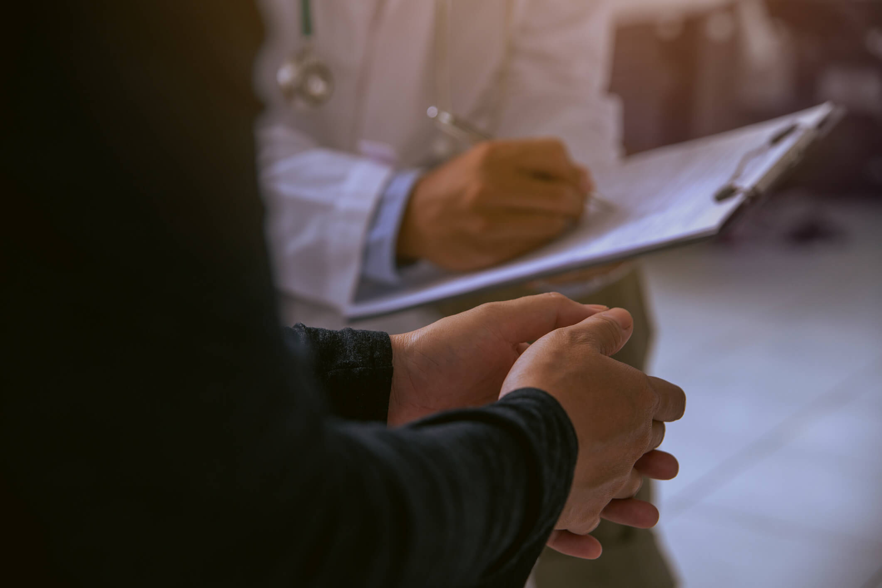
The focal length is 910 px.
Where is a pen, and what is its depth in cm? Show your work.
Pixel: (479, 136)
Endpoints: (426, 113), (613, 206)
Apparent size = sqrt((613 - 426)**2 + (206 - 113)**2) = 209 px
True size ~ 12.0 cm
Depth = focal length * true size / apparent size = 910 * 12.0 / 209 = 52.2 cm
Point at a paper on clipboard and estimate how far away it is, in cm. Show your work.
Pixel: (638, 212)
Endpoints: (352, 318), (835, 110)
Apparent size = sqrt((835 - 352)**2 + (318 - 110)**2) = 526 px
True size ~ 26.9 cm
Depth = focal length * true size / apparent size = 910 * 26.9 / 526 = 46.5 cm
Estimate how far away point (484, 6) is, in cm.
59.1
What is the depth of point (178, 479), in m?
0.251
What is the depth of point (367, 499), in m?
0.268
